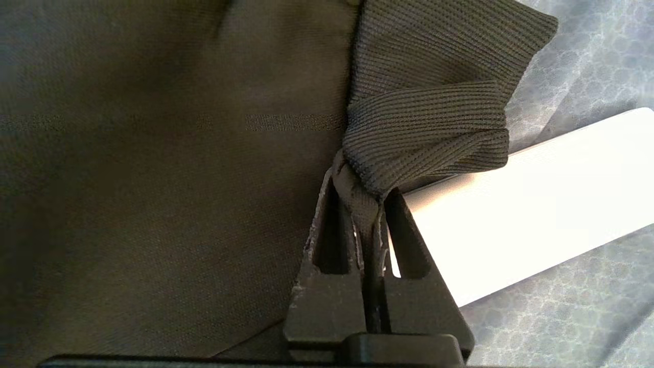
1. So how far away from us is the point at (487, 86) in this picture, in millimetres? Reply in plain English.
The distance between the lens and the point at (487, 86) is 125 mm.
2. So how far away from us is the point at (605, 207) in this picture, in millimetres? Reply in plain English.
The distance between the lens and the point at (605, 207) is 152 mm.
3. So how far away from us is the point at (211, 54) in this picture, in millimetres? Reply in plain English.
The distance between the lens and the point at (211, 54) is 127 mm.
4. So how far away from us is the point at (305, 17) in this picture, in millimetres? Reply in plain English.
The distance between the lens and the point at (305, 17) is 128 mm.
